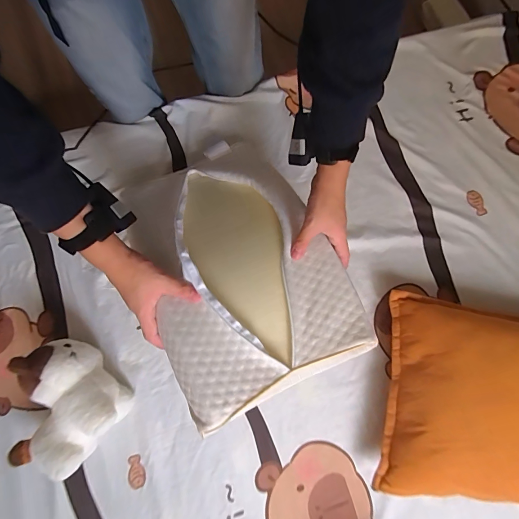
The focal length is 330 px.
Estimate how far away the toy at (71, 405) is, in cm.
58.5
